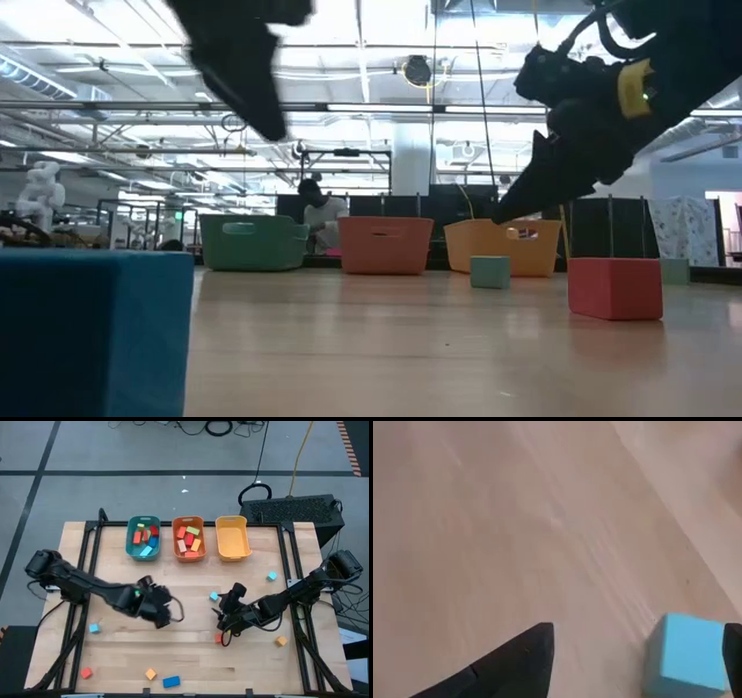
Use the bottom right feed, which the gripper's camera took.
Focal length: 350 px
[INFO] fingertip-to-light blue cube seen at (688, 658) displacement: right 2.4 cm, down 2.9 cm and forward 3.0 cm
